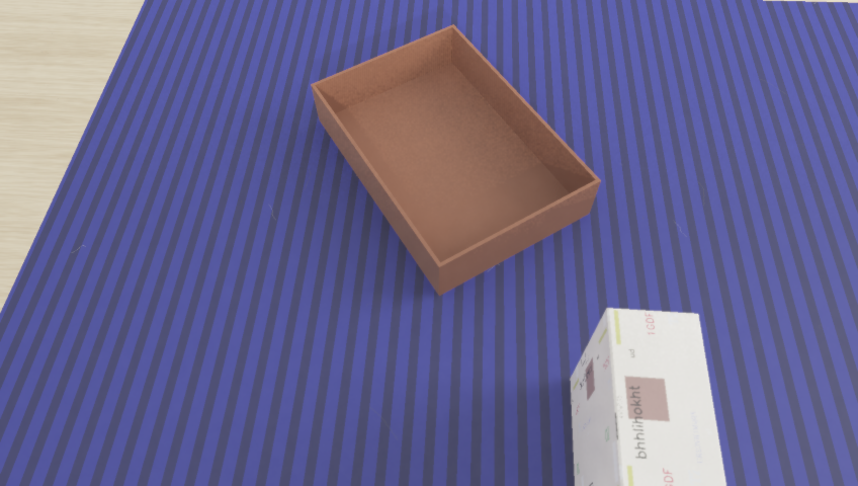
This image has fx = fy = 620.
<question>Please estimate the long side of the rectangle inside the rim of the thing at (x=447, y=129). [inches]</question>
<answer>5.8</answer>
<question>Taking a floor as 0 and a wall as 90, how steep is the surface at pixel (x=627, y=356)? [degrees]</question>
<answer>0</answer>
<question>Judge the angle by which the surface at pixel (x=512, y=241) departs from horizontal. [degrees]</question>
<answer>90</answer>
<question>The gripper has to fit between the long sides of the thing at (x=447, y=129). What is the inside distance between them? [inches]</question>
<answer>4.0</answer>
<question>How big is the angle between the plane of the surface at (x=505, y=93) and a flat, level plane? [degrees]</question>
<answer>90</answer>
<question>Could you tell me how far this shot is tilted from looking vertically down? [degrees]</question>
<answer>32</answer>
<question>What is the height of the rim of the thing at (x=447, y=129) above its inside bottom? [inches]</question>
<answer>1.2</answer>
